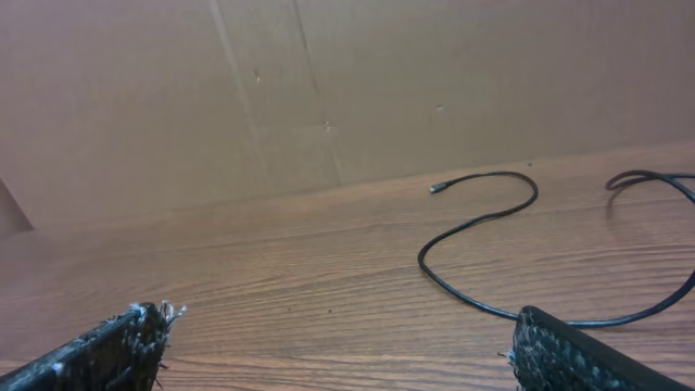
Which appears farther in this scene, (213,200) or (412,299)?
(213,200)

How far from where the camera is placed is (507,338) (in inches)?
11.42

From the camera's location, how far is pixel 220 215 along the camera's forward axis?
2.218 feet

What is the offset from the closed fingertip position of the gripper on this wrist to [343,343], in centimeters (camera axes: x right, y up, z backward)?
(-0.1, -10.5, -23.2)

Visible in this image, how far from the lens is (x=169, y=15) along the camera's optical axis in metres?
0.587

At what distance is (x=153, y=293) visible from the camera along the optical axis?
1.588ft

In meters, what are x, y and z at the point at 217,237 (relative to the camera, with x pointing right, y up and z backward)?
(-0.214, -0.074, -0.594)

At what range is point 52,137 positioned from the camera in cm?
74.5

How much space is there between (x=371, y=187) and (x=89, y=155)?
61.1 cm

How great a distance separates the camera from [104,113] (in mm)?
694

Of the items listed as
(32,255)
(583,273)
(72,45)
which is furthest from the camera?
(32,255)

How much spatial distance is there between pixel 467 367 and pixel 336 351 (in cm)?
11.4

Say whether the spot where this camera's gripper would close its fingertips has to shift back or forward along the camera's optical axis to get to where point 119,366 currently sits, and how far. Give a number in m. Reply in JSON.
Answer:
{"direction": "back", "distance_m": 0.019}

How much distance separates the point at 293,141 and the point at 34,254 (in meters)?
0.609

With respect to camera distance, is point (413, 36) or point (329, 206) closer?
point (413, 36)

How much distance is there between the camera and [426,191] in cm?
56.1

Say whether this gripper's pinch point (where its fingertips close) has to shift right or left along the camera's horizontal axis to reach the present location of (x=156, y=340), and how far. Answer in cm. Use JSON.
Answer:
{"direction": "left", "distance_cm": 4.8}

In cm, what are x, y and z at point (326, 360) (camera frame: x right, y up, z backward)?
(-1.6, -14.9, -31.5)

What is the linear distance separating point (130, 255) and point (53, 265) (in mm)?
181

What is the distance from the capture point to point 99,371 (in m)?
0.069

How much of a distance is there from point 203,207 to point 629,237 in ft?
2.288

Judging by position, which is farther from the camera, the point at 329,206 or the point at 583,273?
the point at 329,206

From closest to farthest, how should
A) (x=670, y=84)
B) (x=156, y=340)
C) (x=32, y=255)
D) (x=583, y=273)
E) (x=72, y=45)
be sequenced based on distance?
(x=156, y=340) → (x=583, y=273) → (x=670, y=84) → (x=72, y=45) → (x=32, y=255)

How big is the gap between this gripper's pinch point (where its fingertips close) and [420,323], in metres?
0.258

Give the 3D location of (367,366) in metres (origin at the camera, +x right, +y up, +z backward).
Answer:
(0.020, -0.147, -0.299)

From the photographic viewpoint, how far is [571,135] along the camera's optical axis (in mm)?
551

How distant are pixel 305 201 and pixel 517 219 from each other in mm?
350
